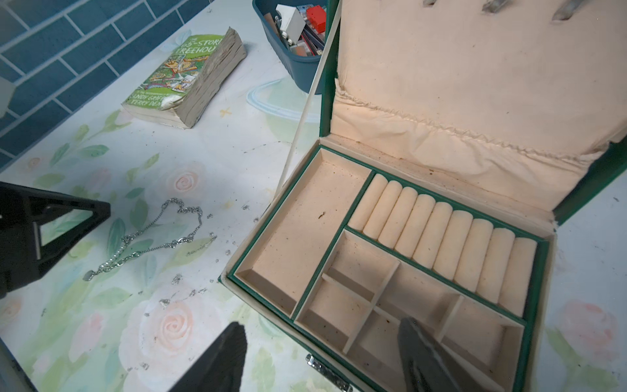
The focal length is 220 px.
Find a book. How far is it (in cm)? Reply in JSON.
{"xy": [170, 100], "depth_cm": 33.8}
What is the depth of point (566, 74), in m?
0.150
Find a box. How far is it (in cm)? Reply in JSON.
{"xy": [331, 285], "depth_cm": 19.3}
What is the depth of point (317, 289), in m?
0.190
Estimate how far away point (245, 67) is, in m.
0.428
